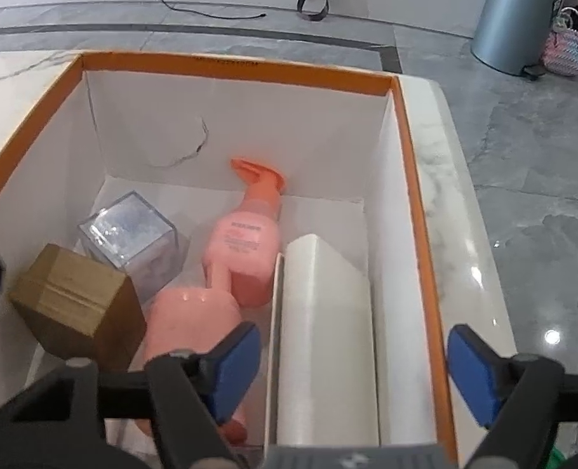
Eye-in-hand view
| the white roll at <328, 345> compared to the point at <488, 19>, nearer | white roll at <328, 345> |
| greater camera distance (the point at <380, 184>, the point at <444, 131>) | point at <444, 131> |
| the point at <183, 465> camera range (centimetres) | 5.9 |
| viewer distance to the point at <246, 61> (centimetres) | 28.7 |
| depth of the point at <242, 223> (centimetres) | 29.4 |
| the point at <502, 87> distance to camera (centimetres) | 136.9 |
| true distance the point at <444, 131> to the white roll at <328, 345> (centimetres) | 29.8 |
